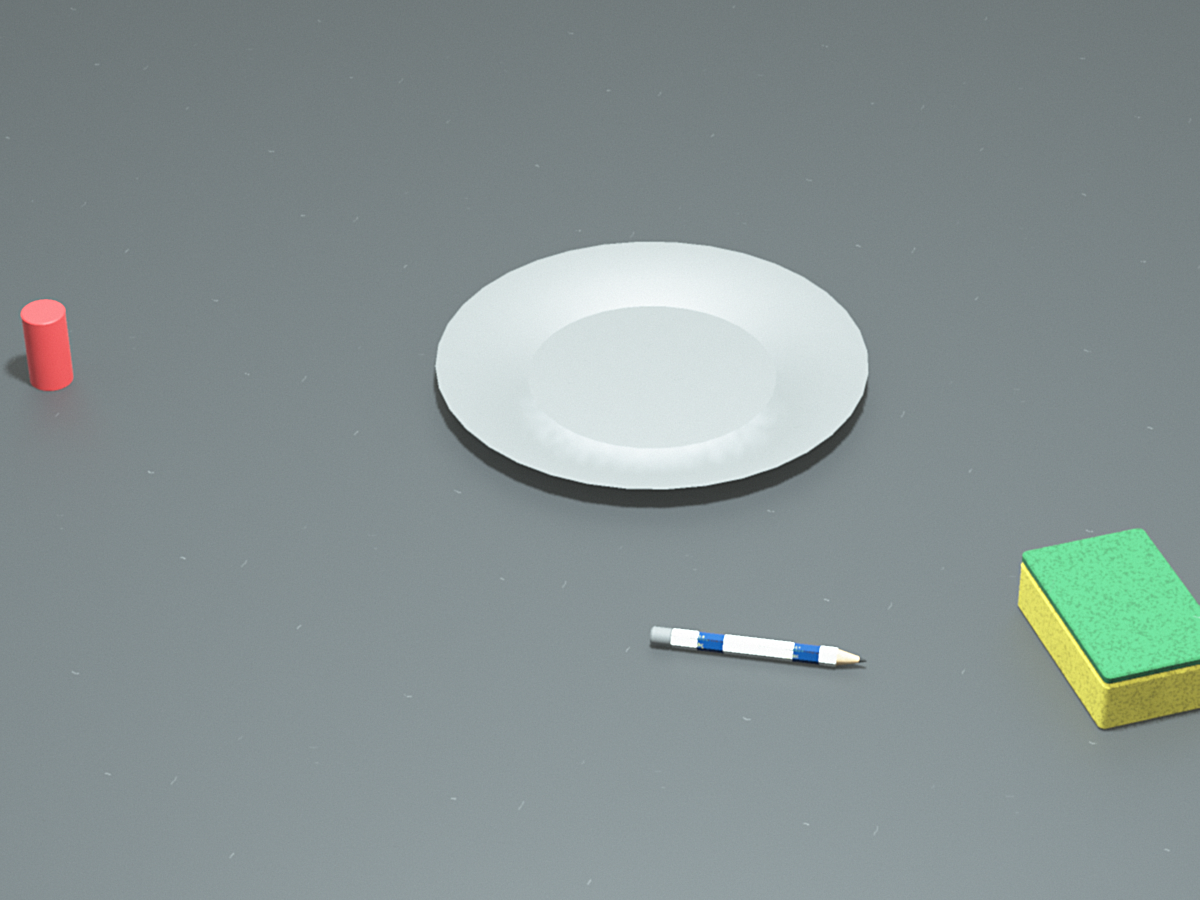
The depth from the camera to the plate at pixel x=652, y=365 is 6.5 feet.
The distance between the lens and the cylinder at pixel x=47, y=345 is 6.4 feet.
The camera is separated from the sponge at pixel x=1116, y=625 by 5.7 feet.
